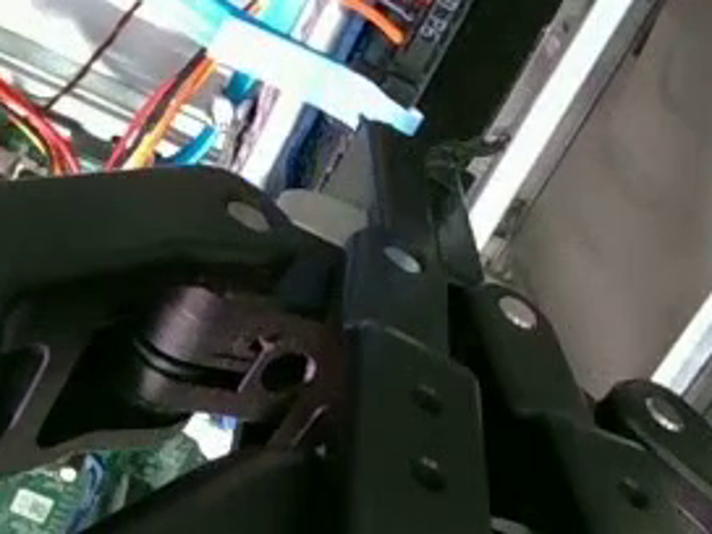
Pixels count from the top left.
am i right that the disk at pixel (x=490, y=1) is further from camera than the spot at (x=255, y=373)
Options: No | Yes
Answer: Yes
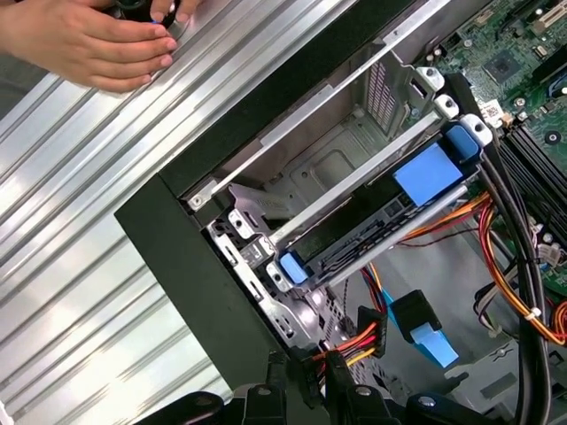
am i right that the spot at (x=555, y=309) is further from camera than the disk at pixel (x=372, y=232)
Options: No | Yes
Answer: Yes
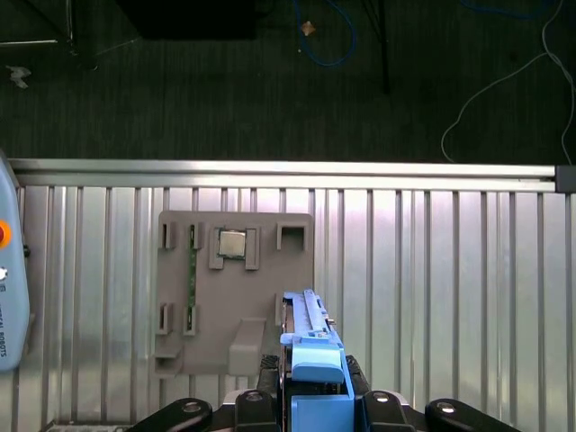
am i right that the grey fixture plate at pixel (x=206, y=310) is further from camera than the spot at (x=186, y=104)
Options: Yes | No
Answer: No
